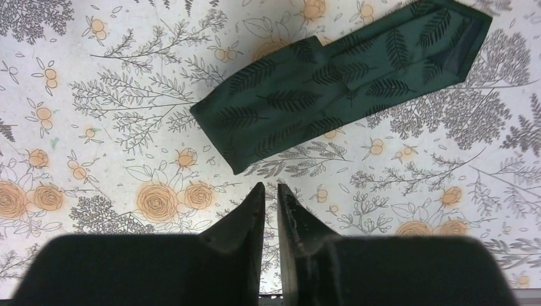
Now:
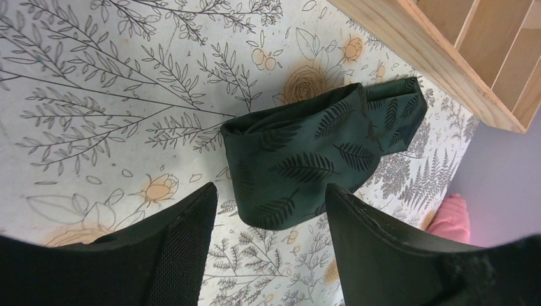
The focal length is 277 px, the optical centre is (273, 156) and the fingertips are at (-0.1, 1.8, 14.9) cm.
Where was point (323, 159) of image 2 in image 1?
[245, 109]
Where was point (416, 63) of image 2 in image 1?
out of view
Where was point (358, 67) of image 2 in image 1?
[330, 20]
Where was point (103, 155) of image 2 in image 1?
[149, 141]
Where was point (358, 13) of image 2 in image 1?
out of view
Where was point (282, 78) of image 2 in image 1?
[247, 61]
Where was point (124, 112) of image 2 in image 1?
[152, 115]
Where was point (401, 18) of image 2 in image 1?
out of view
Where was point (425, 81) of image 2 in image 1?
out of view
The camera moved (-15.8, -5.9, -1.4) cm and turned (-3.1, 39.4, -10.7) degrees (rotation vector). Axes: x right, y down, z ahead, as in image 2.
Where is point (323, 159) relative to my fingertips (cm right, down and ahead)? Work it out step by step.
Same point in image 1: (245, 109)
Lens distortion: small
With the camera's turn undone = (245, 109) rotated by (3.1, -39.4, 10.7) degrees = (11, 42)
Shift in x = 11 - 323 = -312 px
Pixels from centre = 11 - 273 = -262 px
Depth = (focal length · move right - pixels from centre · move ahead) / shift = (277 · (-15.8) - (-262) · (-1.4)) / (-312) = (-4376.6 - 366.8) / (-312) = -4743.4 / (-312) = 15.2 cm
Right of the camera = (x - centre x) · depth / focal length = (323 - 273) · 15.2 / 277 = 2.7 cm
Down from the camera = (y - centre y) · depth / focal length = (159 - 156) · 15.2 / 277 = 0.2 cm
From the fingertips = (right, down, depth) - fingertips = (2.7, 0.2, 15.2) - (-0.1, 1.8, 14.9) = (2.8, -1.6, 0.3) cm
Would closing now pinch that exact spot? maybe
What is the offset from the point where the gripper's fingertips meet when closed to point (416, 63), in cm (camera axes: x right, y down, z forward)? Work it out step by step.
Same point in image 1: out of view, so can't triangulate
Estimated depth ≈ 25.1 cm
Right of the camera ≈ 13.2 cm
Down from the camera ≈ -8.5 cm
From the fingertips = (right, down, depth) - fingertips = (13.2, -8.5, 25.1) - (-0.1, 1.8, 14.9) = (13.3, -10.3, 10.2) cm
Would closing now pinch that exact spot? no
